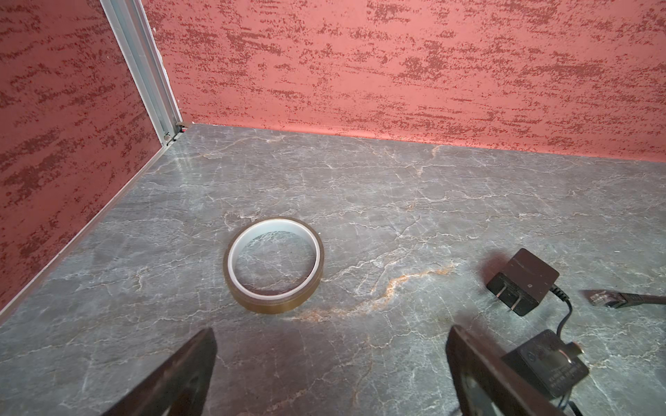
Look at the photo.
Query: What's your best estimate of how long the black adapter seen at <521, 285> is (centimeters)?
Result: 5.5 centimeters
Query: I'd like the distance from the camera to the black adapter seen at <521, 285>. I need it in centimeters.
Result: 20.6 centimeters
